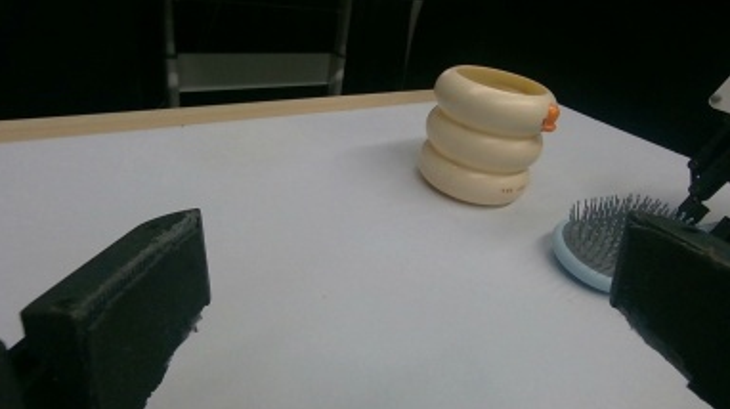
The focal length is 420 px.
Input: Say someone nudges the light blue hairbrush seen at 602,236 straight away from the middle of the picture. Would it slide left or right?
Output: Right
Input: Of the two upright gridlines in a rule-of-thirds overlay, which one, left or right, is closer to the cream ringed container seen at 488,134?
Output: Right
